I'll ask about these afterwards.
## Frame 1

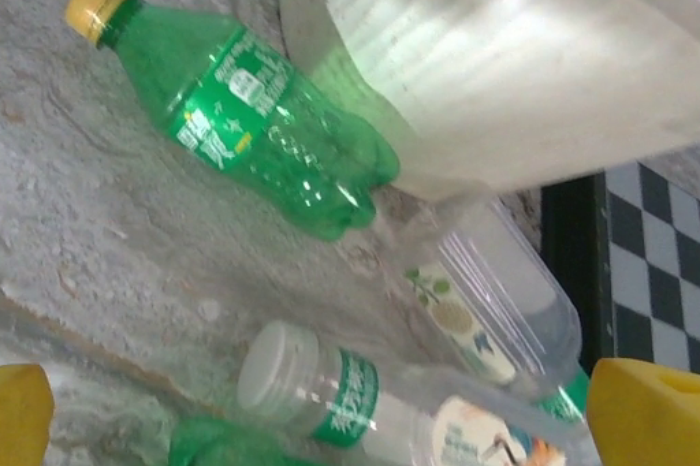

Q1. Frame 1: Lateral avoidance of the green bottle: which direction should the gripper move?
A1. right

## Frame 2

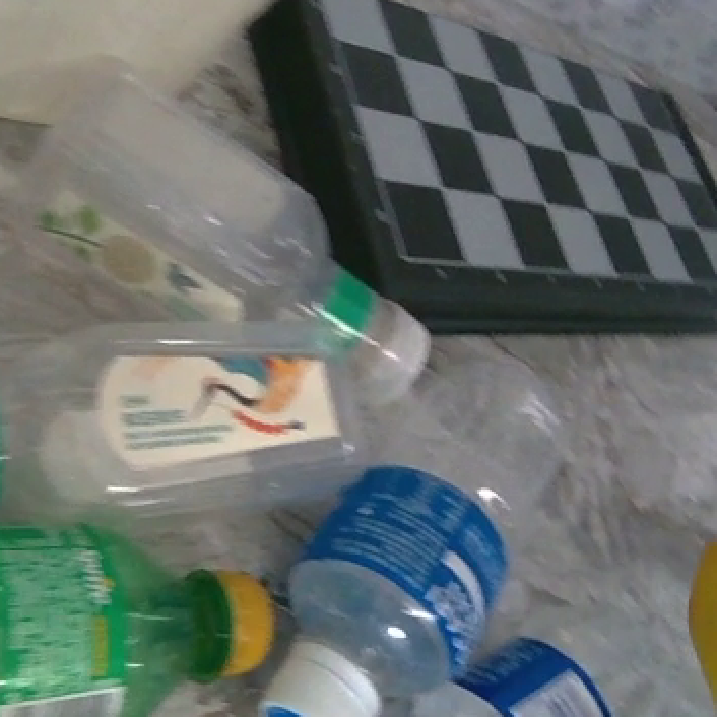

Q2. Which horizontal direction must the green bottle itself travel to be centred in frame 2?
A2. right

